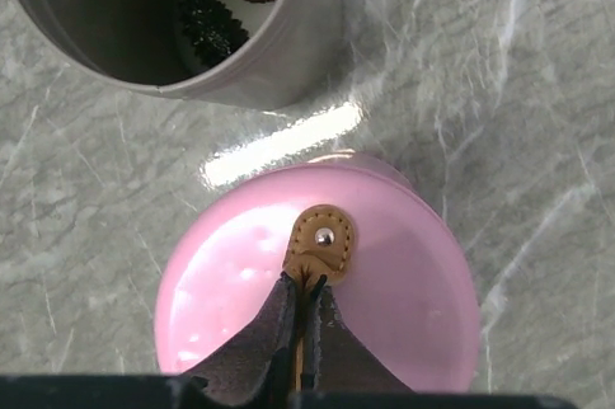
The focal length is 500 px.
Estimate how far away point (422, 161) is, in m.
0.31
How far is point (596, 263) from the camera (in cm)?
31.2
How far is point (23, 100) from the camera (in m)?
0.33
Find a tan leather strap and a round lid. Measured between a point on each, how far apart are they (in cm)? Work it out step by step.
Tan leather strap: pixel (323, 236), depth ≈ 14.9 cm
Round lid: pixel (404, 299), depth ≈ 15.2 cm
Difference in the image plane ≈ 3.1 cm
Depth difference = 15.2 - 14.9 = 0.3 cm
Straight-line distance = √(difference in the image plane² + depth difference²) = √(3.1² + 0.3²) = 3.1 cm
